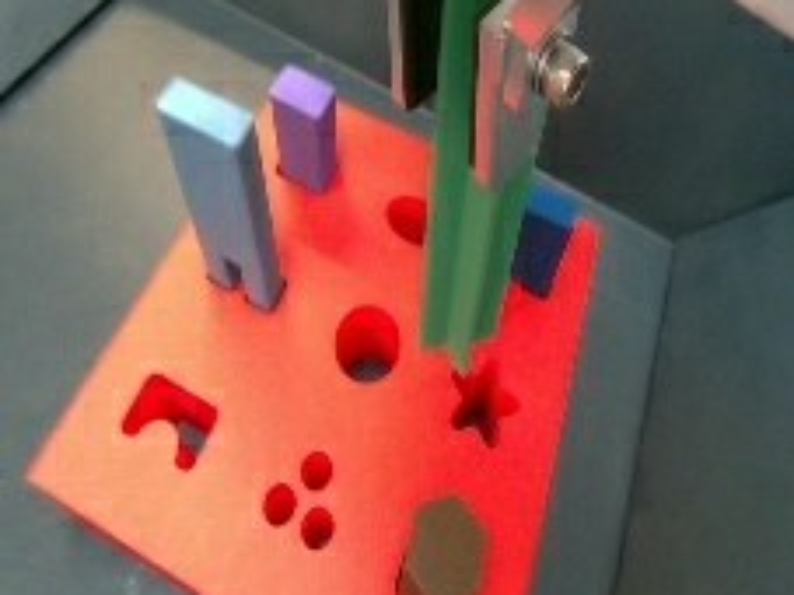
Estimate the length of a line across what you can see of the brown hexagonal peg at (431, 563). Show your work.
Actual size ≈ 2.9 cm
Edge pixels: (403, 563), (480, 563)
Apparent size = 480 - 403 = 77 px
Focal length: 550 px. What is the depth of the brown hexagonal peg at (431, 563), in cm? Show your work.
Depth = focal length * actual size / apparent size = 550 * 2.9 / 77 = 20.7 cm
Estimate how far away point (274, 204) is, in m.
0.334
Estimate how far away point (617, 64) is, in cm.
37.0
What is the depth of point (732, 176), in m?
0.375
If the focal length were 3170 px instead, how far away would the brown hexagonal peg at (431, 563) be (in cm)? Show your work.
Depth = focal length * actual size / apparent size = 3170 * 2.9 / 77 = 119.4 cm
